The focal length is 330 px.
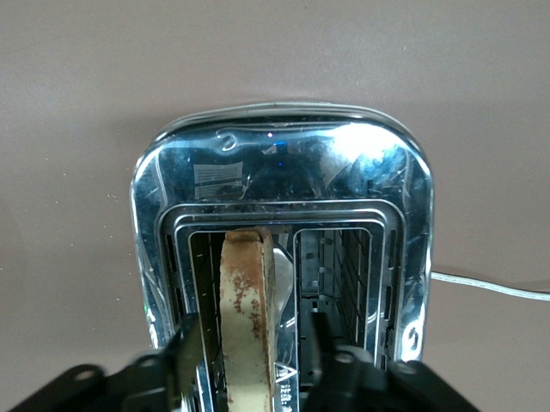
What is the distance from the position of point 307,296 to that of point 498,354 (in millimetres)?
253

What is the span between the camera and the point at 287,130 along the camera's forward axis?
0.145 metres

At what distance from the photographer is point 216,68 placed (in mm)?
306

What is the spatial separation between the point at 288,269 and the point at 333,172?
0.056m

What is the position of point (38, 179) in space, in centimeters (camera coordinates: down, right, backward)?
(-2.9, -25.3, -35.0)

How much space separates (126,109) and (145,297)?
8.55 inches

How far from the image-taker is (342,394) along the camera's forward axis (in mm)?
89

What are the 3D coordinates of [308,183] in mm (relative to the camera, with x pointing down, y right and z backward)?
(-11, 14, -149)

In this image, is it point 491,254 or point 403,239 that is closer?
point 403,239

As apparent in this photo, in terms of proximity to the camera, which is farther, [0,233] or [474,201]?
[0,233]

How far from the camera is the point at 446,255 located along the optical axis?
355 mm

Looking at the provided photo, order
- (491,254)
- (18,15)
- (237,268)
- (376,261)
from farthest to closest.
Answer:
1. (491,254)
2. (18,15)
3. (376,261)
4. (237,268)

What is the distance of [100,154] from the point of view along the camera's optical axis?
1.108ft

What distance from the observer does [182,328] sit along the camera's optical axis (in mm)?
141

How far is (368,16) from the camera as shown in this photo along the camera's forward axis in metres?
0.288

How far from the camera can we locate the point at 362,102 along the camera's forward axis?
1.019 feet

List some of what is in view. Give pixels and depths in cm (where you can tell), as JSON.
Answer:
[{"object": "white cord", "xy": [490, 287]}, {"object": "toast", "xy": [247, 284], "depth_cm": 14.0}]

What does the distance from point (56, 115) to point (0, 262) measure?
7.67 inches
